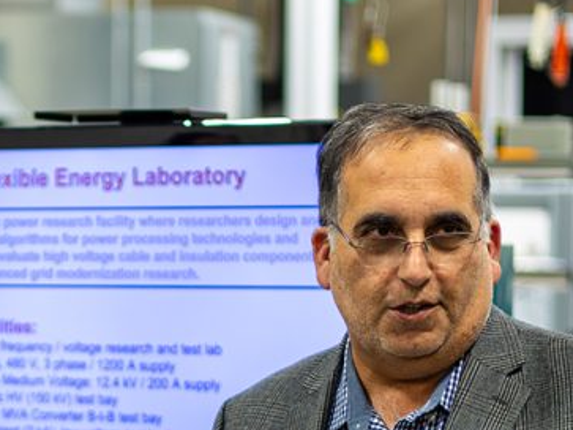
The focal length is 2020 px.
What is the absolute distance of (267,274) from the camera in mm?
2667

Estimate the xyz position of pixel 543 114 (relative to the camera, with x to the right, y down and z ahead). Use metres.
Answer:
(1.93, -0.75, 15.56)

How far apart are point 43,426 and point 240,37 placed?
24.2ft

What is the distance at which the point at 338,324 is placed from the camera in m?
2.65

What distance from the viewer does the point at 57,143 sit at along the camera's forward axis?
2735 mm

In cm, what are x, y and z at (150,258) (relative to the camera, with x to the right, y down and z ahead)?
(-18, 6, 270)

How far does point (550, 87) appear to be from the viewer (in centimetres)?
1551

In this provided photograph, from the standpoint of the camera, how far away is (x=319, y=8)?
6.40 m

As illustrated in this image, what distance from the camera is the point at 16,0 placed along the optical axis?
29.2 ft

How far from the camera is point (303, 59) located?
252 inches

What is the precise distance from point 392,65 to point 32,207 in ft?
46.4

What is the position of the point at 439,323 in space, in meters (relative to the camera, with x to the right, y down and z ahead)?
(0.19, 0.13, 2.49)

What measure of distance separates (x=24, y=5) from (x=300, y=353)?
644 cm

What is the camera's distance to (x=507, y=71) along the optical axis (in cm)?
1343

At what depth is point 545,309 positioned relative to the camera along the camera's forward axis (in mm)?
9550

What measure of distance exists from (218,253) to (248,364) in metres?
0.15

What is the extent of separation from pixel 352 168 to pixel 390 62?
14222mm

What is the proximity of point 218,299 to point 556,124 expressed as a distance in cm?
597
